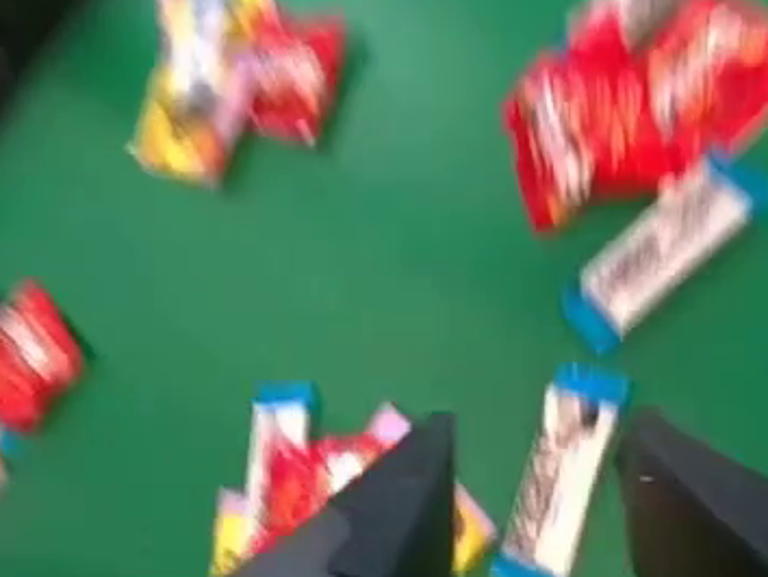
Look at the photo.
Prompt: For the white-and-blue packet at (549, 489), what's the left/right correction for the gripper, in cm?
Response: Right by 1.9 cm

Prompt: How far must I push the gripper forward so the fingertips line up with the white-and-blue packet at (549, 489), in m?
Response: 0.158 m

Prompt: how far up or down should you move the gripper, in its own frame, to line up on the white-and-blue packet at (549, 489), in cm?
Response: Down by 11.5 cm

